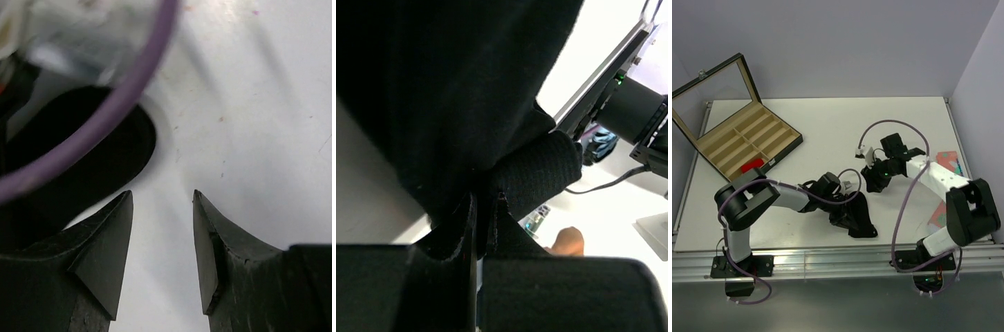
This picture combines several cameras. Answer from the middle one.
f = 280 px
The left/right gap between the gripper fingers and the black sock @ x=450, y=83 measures 0.007 m left.
